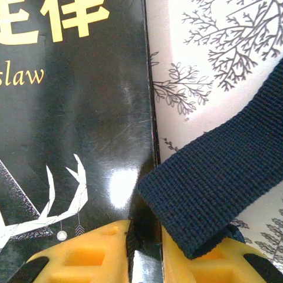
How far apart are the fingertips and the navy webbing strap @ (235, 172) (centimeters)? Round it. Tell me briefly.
About 5 centimeters from the navy webbing strap @ (235, 172).
